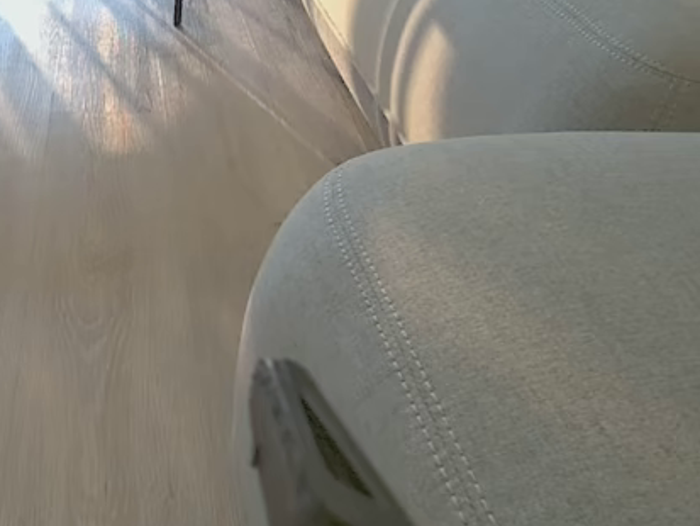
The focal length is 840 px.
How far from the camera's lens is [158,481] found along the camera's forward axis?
2.245ft

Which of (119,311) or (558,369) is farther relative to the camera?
(119,311)

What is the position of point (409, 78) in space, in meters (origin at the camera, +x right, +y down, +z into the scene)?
(0.060, -0.204, 0.988)

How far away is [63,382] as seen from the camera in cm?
75.3

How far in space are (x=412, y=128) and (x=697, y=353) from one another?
664 mm

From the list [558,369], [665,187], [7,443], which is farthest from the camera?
[7,443]

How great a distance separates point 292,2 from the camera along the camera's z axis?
1.709m

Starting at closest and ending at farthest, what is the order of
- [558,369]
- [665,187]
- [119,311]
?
[558,369], [665,187], [119,311]

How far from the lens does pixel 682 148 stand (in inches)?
19.10

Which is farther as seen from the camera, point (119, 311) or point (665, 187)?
point (119, 311)

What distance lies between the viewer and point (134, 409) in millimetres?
744

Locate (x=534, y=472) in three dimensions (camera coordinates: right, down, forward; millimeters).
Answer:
(56, 67, 301)

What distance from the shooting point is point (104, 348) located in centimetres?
80.2

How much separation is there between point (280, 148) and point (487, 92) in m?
0.438

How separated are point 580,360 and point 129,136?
94.8 cm

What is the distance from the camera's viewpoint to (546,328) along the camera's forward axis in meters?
0.350

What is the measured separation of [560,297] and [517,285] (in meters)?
0.017

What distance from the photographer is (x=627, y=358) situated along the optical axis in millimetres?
334

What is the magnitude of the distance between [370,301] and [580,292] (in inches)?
3.13

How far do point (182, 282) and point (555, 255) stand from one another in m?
0.587

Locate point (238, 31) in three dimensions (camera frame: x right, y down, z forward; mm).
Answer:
(-202, -430, 1556)

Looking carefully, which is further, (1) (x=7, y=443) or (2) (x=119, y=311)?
(2) (x=119, y=311)

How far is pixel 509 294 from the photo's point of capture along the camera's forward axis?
367 mm
